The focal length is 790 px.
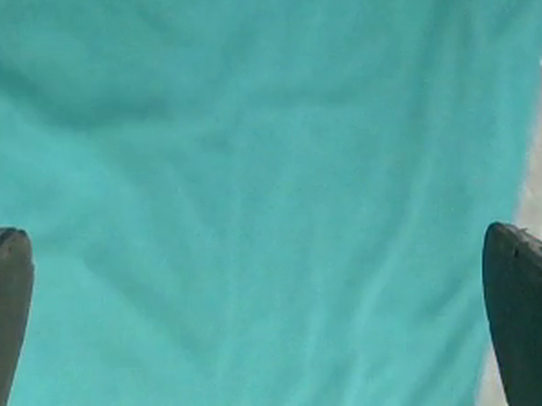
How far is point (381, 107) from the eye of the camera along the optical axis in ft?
1.29

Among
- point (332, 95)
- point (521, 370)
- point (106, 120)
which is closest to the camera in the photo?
point (521, 370)

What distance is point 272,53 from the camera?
1.097 feet

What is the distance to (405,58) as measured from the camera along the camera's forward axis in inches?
15.49

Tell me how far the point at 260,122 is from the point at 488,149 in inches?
7.44

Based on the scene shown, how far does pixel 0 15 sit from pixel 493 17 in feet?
0.93

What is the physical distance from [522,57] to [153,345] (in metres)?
0.28

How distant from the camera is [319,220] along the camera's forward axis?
391 millimetres

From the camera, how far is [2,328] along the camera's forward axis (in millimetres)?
132

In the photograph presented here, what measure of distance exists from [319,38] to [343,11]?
0.02 metres

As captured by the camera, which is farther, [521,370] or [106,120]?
[106,120]

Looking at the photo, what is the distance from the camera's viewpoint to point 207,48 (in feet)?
1.02

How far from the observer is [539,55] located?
478 millimetres

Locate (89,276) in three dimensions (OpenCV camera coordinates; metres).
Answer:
(-0.071, 0.028, 0.310)

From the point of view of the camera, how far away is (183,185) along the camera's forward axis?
0.33 m

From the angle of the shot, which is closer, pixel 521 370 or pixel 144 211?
pixel 521 370

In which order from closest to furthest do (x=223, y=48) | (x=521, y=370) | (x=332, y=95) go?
(x=521, y=370) < (x=223, y=48) < (x=332, y=95)

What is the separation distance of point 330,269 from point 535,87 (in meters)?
0.19

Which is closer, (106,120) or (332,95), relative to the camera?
(106,120)

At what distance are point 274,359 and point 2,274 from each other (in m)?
0.28

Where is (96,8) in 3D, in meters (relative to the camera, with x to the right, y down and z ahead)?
(-0.062, -0.069, 0.273)

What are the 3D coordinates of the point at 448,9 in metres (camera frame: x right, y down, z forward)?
(0.093, -0.101, 0.405)

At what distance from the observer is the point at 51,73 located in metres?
0.27
